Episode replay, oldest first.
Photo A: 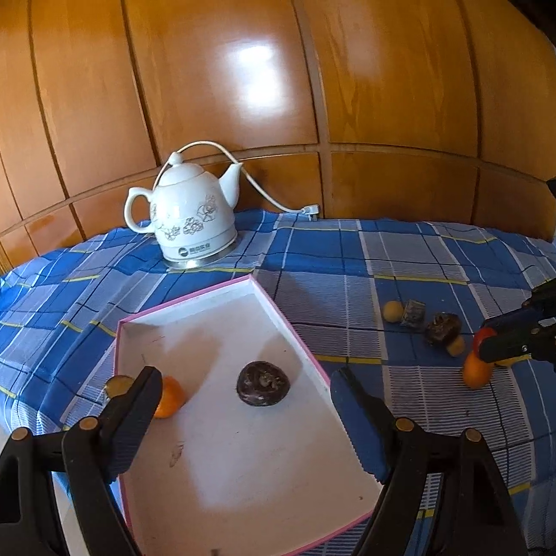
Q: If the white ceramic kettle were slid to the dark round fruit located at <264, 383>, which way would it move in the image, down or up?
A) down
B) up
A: A
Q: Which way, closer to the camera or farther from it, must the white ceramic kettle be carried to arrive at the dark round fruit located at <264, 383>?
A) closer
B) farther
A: A
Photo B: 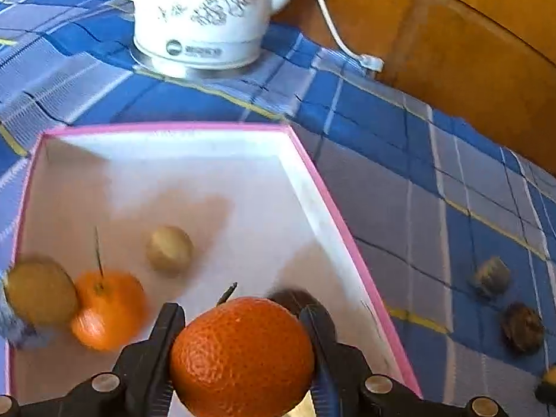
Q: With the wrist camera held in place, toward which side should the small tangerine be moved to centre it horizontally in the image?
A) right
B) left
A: A
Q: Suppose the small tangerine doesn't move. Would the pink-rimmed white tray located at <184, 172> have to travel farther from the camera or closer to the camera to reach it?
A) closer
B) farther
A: A
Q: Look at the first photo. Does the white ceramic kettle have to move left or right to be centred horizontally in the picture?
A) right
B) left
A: A
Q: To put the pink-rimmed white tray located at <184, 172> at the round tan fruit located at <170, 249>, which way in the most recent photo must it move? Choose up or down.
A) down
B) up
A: A
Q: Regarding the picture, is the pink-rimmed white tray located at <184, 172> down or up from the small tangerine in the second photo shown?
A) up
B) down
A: A
